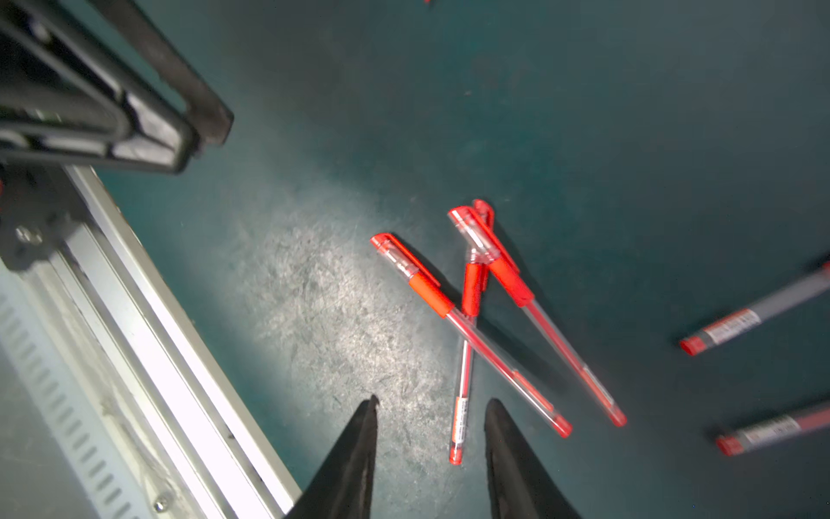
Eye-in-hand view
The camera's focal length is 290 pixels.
- Compute the distance along the gripper's forward axis from the finger tips to the pen at column 393, row 251.
- 4.1 inches
- The pen at column 393, row 251 sits on which side of the fingers, left or right?
- left
- I need to line up with the red cap at column 693, row 344. How far sideways?
- right: 5.9 inches
- Advance the TCP 4 inches along its approach direction: would it remain short of the red cap at column 693, row 344? Write 1 for yes and 0 for no.
- 0
